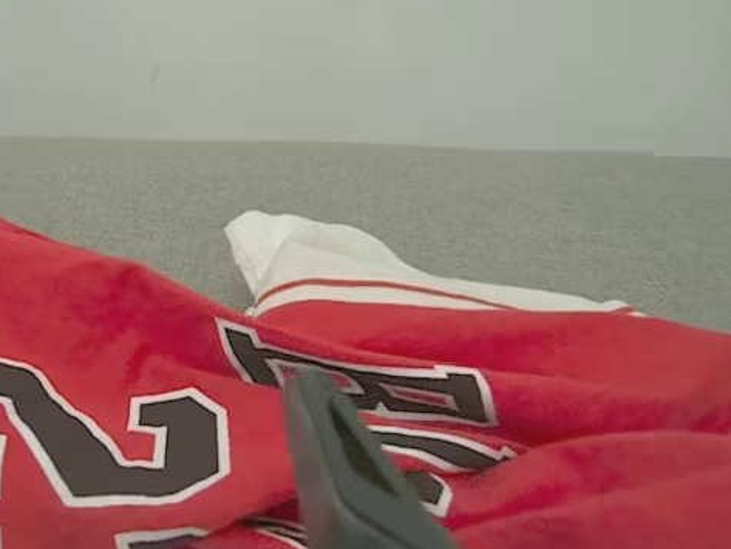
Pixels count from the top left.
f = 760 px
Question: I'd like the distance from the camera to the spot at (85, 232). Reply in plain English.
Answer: The spot at (85, 232) sits about 0.322 m away.

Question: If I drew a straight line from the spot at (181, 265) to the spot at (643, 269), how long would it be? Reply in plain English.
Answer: Close to 0.193 m.

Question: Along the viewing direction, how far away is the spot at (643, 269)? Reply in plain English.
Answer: It's 0.356 m away.

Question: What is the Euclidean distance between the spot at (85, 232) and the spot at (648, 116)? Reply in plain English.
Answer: Looks like 0.482 m.

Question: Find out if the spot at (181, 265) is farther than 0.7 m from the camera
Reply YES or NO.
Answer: NO

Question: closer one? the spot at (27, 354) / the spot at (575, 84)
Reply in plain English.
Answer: The nearer one is the spot at (27, 354).

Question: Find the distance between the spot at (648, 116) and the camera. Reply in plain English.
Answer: The depth is 0.663 m.

